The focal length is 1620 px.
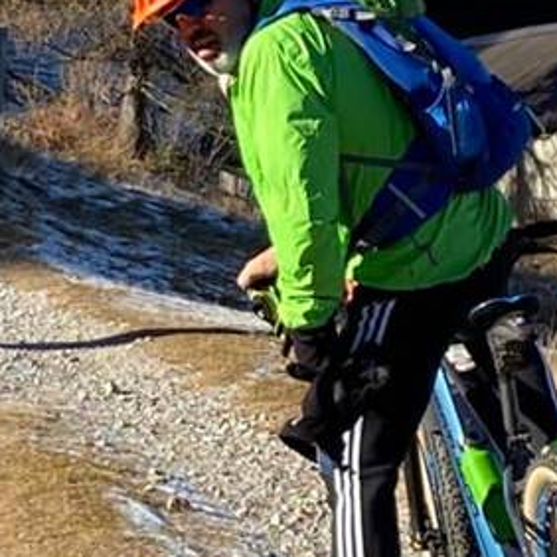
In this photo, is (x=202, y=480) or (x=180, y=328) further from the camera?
(x=180, y=328)

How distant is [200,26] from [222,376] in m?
4.61

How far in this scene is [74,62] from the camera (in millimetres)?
22330

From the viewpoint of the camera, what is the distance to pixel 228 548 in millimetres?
5610

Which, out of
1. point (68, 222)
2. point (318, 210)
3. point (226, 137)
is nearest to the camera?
point (318, 210)

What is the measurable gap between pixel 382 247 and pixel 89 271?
7744mm

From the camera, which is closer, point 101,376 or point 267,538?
point 267,538

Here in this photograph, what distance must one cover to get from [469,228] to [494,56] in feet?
108

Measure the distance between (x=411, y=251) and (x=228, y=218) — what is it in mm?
13319

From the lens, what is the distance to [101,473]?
20.7 ft

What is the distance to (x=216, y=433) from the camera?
7132 mm

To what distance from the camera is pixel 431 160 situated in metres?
3.57

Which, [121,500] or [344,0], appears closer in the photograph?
[344,0]

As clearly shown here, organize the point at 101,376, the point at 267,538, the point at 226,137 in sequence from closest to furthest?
the point at 267,538 < the point at 101,376 < the point at 226,137

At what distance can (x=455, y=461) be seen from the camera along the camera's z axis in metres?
4.04

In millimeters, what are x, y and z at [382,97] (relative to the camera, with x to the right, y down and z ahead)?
(224, -391, 3508)

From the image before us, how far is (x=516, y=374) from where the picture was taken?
3.75 m

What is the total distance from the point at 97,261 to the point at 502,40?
2640 cm

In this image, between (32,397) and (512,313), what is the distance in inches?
164

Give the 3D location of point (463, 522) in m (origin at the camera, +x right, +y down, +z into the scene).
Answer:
(0.48, 0.63, 4.20)

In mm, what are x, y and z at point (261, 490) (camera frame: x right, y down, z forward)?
(-67, 841, 6403)

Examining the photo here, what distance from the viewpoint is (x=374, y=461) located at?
3682 millimetres

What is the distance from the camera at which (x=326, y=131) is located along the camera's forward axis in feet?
11.0
